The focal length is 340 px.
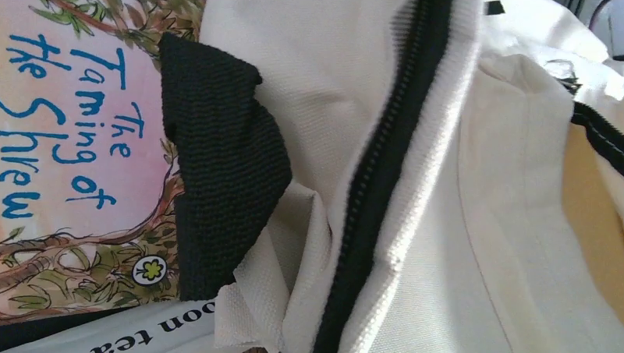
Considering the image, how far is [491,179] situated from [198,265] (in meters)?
0.21

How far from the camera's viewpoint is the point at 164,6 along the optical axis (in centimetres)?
13.6

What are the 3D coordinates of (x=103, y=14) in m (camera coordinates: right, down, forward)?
(-0.075, -0.059, 0.121)

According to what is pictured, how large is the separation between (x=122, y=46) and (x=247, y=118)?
75 millimetres

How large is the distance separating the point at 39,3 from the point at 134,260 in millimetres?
95

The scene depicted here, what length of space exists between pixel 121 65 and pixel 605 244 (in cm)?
30.7

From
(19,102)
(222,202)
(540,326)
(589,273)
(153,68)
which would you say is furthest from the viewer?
(589,273)

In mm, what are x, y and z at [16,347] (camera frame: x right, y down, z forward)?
(-101, 59, 114)

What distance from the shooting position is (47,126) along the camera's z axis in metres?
0.11

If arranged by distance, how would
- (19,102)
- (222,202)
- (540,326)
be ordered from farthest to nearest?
(540,326) → (19,102) → (222,202)

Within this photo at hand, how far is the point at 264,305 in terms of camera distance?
100mm

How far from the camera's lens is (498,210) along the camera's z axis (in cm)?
22.1

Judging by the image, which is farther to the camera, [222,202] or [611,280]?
[611,280]

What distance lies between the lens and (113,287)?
128mm

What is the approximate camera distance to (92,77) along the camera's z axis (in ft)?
0.39

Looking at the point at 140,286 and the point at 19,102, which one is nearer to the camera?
the point at 19,102

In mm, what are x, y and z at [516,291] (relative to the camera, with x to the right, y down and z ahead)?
(124, 70, 206)

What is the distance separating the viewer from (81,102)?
0.387ft

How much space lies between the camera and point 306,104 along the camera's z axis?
125mm

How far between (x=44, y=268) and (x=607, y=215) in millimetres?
318

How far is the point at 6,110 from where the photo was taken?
10.6cm

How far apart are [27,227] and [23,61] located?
54 mm

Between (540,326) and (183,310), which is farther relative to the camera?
(540,326)
